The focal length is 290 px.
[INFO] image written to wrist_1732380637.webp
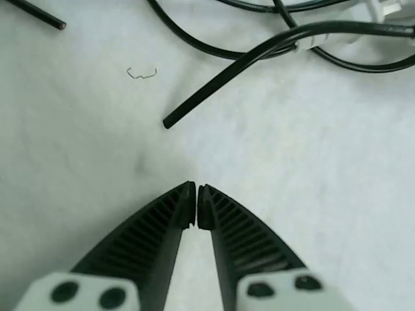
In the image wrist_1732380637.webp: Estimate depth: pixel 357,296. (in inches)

5.8 inches.

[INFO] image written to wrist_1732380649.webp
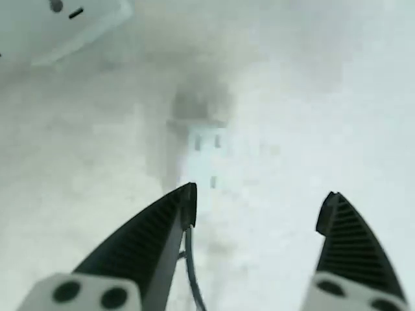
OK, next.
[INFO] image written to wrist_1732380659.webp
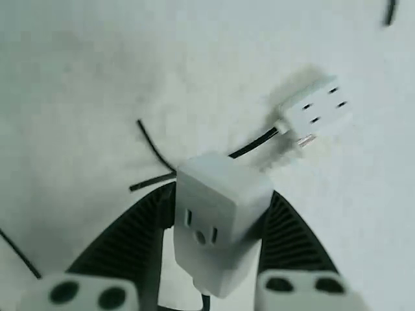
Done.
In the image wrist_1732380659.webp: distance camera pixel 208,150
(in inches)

9.5 inches.

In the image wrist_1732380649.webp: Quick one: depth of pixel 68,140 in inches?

5.8 inches.

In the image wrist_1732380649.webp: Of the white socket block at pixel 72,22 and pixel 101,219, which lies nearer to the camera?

The white socket block at pixel 72,22.

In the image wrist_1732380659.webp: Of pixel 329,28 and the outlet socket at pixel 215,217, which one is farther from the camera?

Pixel 329,28.

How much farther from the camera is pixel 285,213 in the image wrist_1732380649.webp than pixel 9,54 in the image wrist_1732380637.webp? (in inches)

2.5 inches.

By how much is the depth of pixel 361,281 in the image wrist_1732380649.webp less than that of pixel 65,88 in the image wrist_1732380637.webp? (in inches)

1.9 inches.

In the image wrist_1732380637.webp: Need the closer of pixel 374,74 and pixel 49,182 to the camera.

Pixel 49,182.

